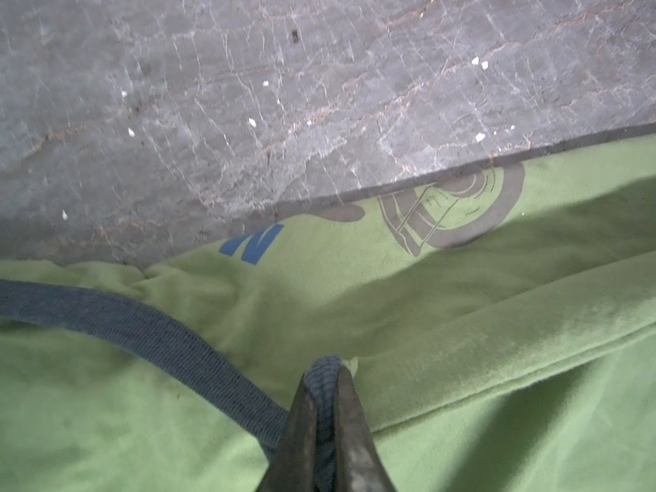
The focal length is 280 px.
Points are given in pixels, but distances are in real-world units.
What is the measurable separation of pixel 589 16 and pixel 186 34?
296 mm

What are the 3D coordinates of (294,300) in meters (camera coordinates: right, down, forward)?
(-0.018, 0.027, 0.148)

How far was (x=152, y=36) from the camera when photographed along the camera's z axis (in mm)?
173

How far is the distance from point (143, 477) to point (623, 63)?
389 millimetres

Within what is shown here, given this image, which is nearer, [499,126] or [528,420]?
[528,420]

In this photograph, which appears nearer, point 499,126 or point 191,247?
point 191,247

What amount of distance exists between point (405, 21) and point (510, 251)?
0.163m

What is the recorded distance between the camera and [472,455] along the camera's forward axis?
138mm

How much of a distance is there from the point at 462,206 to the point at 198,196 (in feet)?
0.522

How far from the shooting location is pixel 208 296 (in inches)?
5.73

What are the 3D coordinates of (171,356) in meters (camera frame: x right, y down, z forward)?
(-0.070, 0.046, 0.124)

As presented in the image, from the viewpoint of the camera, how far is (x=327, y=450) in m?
0.075

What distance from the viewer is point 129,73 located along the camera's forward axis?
169mm

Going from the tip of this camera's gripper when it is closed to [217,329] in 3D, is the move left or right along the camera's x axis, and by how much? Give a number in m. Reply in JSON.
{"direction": "left", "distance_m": 0.056}

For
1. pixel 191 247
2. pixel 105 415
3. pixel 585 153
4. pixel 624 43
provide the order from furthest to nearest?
pixel 624 43, pixel 585 153, pixel 191 247, pixel 105 415

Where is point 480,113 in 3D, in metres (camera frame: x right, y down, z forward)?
(0.105, -0.085, 0.188)

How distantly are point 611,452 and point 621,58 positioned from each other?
0.826ft

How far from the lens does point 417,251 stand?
0.523 feet

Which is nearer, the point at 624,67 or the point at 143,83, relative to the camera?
the point at 143,83

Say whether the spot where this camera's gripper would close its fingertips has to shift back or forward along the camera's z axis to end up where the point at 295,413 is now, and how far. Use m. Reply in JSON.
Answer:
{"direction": "back", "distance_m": 0.021}

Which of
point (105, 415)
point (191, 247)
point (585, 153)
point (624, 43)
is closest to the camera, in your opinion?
point (105, 415)

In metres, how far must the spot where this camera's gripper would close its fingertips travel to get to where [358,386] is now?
0.030

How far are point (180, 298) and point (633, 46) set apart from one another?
0.359m

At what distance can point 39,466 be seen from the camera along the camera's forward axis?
12.2 centimetres

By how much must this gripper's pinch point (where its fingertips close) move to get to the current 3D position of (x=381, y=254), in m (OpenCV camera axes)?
(0.031, -0.044, 0.061)

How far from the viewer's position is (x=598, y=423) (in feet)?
0.471

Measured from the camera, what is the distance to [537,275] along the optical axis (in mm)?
154
